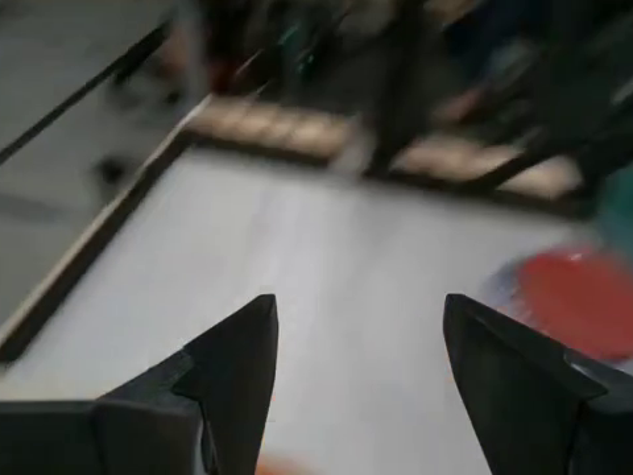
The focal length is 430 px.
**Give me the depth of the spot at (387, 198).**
Estimated at 768 mm.

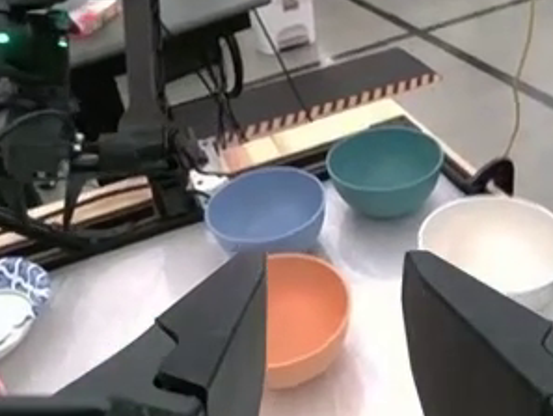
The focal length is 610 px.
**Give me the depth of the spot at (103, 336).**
Estimated at 693 mm.

